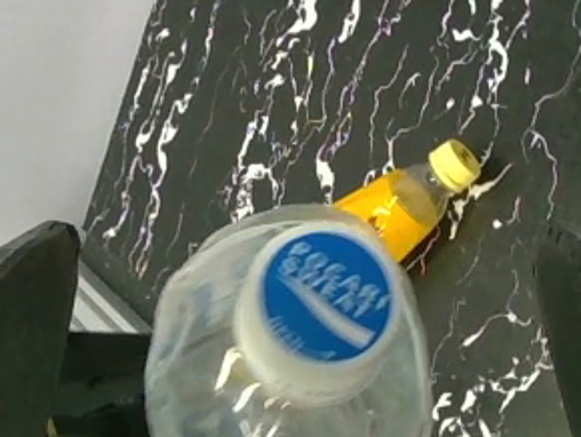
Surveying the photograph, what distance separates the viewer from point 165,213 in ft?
2.478

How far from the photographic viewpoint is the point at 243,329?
0.483ft

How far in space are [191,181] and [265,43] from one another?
14.8cm

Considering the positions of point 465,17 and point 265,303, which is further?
point 465,17

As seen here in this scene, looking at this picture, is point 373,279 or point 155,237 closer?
point 373,279

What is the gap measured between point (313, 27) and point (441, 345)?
0.911 feet

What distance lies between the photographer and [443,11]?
1.764 ft

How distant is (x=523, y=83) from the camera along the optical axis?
19.18 inches

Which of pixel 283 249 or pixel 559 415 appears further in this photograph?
pixel 559 415

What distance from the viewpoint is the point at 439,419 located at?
0.513m

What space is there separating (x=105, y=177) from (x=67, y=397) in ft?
1.987

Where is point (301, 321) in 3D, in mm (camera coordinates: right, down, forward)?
(2, 18, 144)

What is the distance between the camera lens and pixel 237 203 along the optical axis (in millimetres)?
679

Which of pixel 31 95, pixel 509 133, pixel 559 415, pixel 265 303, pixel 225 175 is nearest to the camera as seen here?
pixel 265 303

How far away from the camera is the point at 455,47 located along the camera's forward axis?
52.7 cm

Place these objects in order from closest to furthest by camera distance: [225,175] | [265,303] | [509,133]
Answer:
[265,303]
[509,133]
[225,175]

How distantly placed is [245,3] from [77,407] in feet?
1.643

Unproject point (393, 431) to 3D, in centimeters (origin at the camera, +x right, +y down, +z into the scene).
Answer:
(2.2, 4.5, 17.1)

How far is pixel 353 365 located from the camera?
14.5 cm

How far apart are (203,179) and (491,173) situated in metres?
0.301

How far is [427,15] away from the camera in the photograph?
0.548m

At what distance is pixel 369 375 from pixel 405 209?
350 millimetres

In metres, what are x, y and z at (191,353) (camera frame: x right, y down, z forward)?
(-0.021, 0.028, 0.169)
